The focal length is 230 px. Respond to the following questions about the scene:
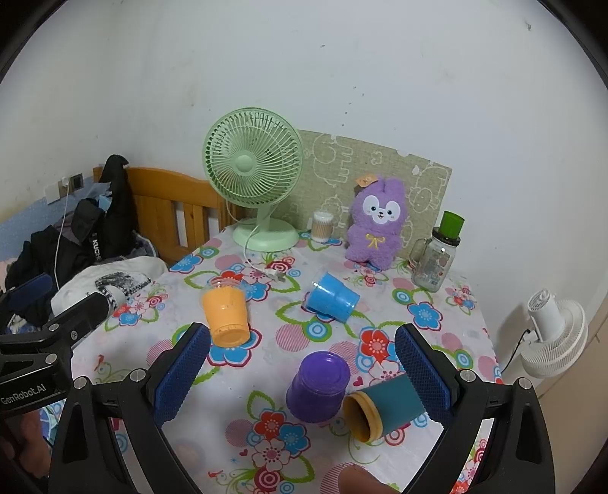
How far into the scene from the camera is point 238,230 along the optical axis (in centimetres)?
59.3

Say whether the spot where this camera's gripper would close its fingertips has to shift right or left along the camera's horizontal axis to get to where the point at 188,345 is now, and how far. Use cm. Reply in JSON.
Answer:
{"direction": "left", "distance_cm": 5.0}

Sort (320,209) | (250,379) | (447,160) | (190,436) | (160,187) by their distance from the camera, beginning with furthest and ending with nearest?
(160,187)
(320,209)
(447,160)
(250,379)
(190,436)

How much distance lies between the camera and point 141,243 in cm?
85.6

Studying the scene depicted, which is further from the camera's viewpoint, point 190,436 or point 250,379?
point 250,379

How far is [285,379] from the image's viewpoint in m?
0.283

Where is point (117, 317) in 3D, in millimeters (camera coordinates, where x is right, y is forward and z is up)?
(-322, 305, -99)

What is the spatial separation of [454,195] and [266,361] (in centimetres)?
59.0

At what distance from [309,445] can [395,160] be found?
0.608m

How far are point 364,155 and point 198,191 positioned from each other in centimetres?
51.8

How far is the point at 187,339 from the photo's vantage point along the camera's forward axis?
0.090 meters

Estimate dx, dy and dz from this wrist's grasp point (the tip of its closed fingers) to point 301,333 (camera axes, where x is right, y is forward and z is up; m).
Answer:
(-0.003, 0.230, -0.079)

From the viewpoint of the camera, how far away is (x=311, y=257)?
22.30 inches

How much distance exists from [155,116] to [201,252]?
614 mm

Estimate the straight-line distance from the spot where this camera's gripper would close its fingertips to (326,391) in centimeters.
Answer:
11.6

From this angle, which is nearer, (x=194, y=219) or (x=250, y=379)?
(x=250, y=379)

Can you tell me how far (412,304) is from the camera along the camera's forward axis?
1.479ft

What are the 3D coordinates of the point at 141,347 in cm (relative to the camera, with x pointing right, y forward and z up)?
(-24.4, 27.5, -13.2)

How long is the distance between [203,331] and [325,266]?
0.450m

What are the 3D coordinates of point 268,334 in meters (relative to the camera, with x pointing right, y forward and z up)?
(-0.053, 0.348, -0.115)

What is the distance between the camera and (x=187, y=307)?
0.366 metres

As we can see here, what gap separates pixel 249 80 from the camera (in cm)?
50.7

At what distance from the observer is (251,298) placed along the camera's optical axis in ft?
1.355

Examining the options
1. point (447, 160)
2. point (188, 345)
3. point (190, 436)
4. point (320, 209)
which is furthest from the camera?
point (320, 209)

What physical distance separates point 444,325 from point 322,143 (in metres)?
0.521

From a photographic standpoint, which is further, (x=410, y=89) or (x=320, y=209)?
(x=320, y=209)

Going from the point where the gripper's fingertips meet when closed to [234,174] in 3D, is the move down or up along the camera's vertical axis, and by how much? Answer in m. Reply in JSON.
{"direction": "up", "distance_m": 0.206}
